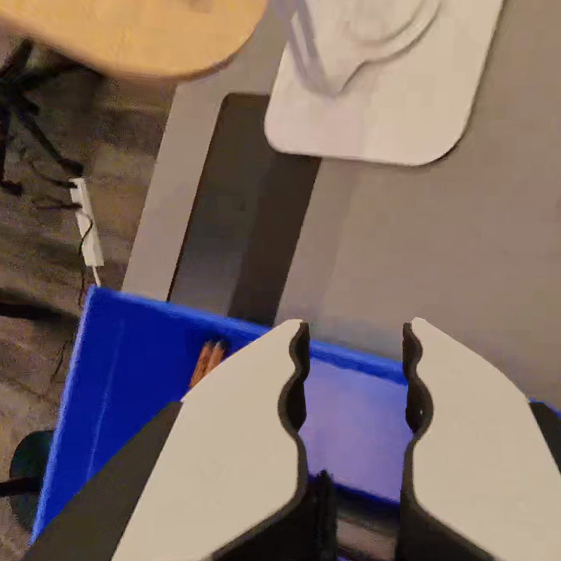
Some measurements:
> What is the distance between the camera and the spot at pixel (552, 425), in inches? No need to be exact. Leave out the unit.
3
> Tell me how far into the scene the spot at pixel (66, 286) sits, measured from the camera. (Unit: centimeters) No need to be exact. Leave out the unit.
186
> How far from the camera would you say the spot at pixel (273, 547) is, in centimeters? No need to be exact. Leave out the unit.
6
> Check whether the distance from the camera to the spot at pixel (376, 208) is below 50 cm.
Yes.
